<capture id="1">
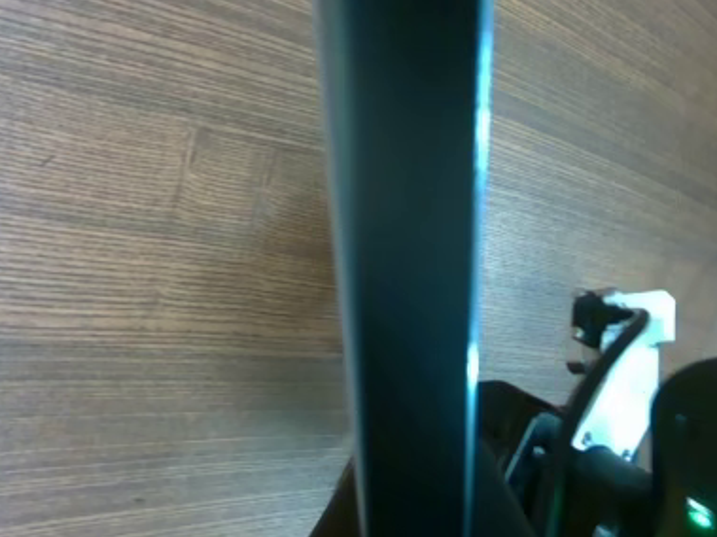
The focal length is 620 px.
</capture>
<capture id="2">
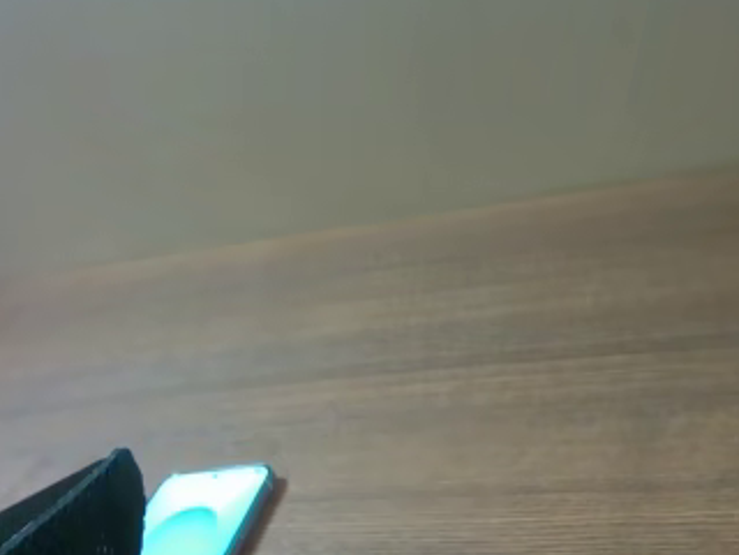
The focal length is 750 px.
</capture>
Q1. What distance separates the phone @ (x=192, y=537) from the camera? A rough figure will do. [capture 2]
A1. about 39 cm

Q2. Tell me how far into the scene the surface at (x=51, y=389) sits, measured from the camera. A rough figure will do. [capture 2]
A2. about 61 cm

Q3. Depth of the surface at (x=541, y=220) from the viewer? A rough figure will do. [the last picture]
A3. about 59 cm

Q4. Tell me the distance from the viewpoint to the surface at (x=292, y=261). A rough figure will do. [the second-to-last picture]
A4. about 32 cm

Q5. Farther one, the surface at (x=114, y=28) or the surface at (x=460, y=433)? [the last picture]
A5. the surface at (x=114, y=28)

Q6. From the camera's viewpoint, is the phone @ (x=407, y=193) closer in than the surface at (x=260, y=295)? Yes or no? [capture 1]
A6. yes

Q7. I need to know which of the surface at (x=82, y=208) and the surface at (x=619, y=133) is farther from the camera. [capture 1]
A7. the surface at (x=619, y=133)

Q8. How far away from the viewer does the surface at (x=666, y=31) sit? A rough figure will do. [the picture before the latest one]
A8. about 41 cm

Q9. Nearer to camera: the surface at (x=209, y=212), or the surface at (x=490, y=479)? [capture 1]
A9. the surface at (x=490, y=479)

